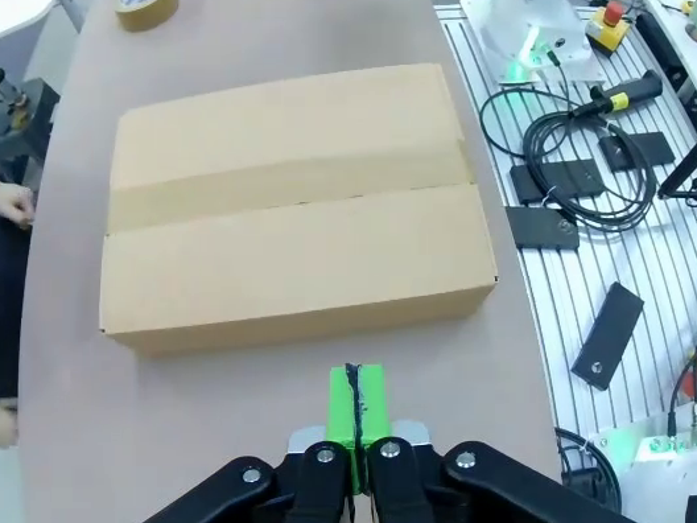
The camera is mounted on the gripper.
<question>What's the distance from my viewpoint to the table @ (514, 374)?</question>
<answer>From the lens, the table @ (514, 374) is about 459 millimeters away.</answer>
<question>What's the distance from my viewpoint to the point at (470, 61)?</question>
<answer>From the lens, the point at (470, 61) is about 800 millimeters away.</answer>
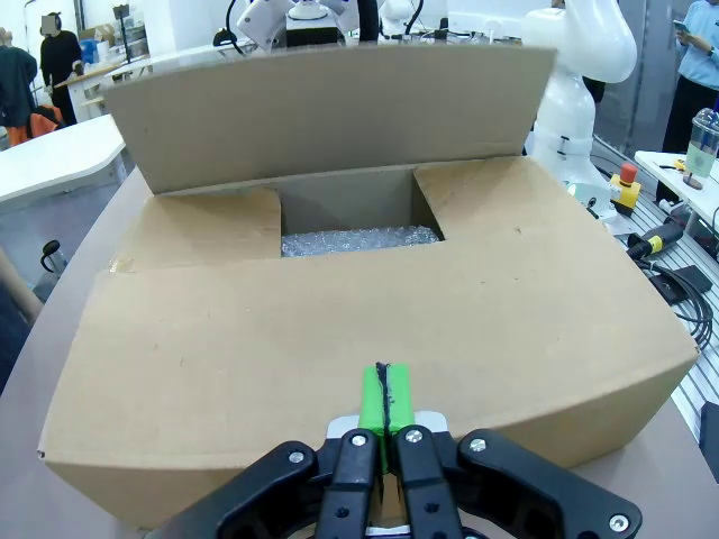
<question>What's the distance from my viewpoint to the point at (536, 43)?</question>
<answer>From the lens, the point at (536, 43) is about 578 millimeters away.</answer>
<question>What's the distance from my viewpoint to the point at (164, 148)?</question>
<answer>From the lens, the point at (164, 148) is about 282 millimeters away.</answer>
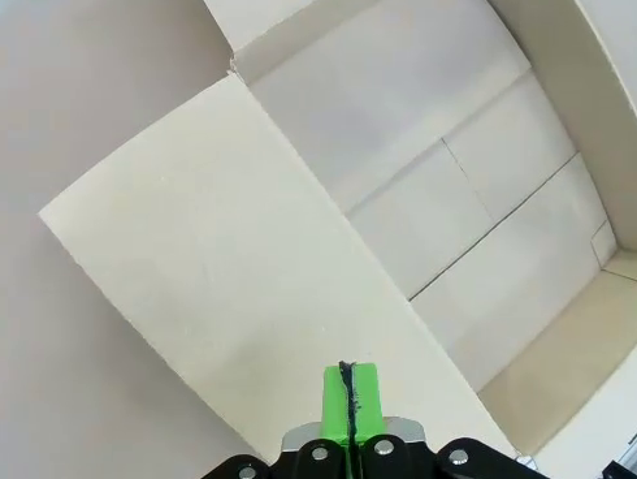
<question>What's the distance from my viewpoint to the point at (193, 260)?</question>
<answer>From the lens, the point at (193, 260) is about 216 millimeters away.</answer>
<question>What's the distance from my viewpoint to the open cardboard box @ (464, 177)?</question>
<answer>From the lens, the open cardboard box @ (464, 177) is about 391 millimeters away.</answer>
